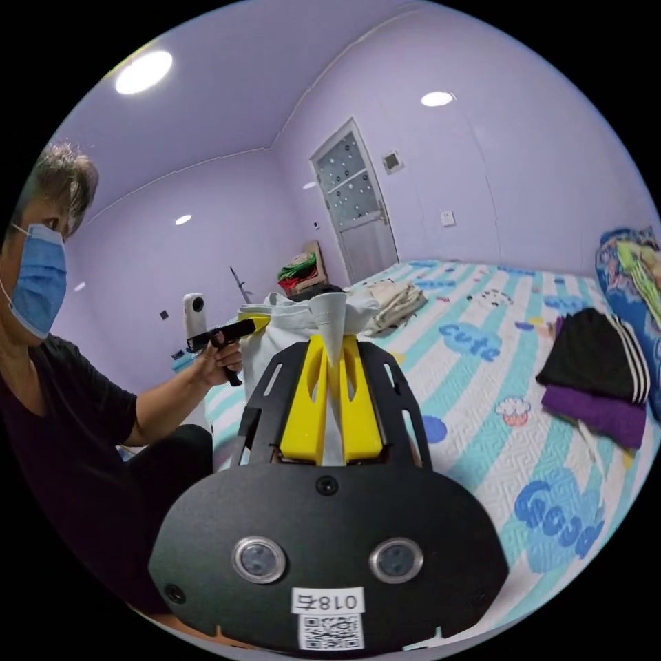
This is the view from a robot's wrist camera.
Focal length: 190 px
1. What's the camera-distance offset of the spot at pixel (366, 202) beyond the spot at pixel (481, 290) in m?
Approximately 0.86 metres.
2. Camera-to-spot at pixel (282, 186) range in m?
Approximately 2.48 metres.
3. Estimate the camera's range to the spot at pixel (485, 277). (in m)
Approximately 0.85 metres.
